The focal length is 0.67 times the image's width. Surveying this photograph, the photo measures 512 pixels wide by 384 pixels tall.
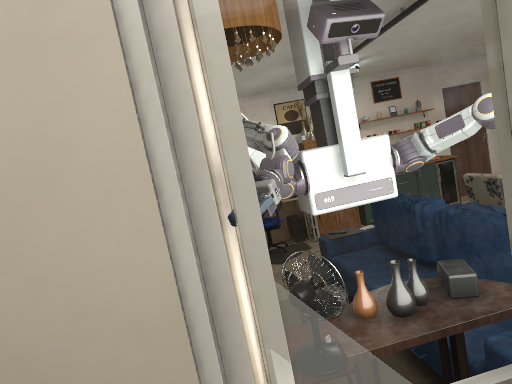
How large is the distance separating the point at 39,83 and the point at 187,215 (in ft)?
0.774

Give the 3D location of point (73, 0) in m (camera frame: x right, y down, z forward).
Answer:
(-0.211, -0.221, 0.400)

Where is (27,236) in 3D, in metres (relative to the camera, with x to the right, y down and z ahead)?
(-0.271, 0.053, 0.412)

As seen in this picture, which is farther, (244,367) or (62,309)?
(244,367)

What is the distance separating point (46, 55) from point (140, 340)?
14.24 inches

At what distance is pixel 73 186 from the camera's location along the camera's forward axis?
0.415m

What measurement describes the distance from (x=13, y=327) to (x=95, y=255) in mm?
127

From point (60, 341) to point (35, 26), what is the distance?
374 millimetres

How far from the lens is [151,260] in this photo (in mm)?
436

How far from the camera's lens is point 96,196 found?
42.0cm

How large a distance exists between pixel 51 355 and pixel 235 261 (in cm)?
34.9

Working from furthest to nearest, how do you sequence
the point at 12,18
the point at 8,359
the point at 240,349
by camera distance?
the point at 240,349 > the point at 8,359 > the point at 12,18

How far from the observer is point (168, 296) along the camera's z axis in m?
0.443

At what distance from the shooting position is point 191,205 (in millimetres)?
488

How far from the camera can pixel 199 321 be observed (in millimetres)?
462

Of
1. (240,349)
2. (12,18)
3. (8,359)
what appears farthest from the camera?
(240,349)

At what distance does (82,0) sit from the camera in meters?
0.402

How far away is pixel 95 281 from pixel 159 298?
8.0 cm

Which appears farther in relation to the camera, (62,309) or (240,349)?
(240,349)

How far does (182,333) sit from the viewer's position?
450mm

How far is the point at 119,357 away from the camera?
439 millimetres

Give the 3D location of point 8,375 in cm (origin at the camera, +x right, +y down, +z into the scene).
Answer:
(-30.0, 22.2, 42.0)

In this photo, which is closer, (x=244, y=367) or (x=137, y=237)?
(x=137, y=237)
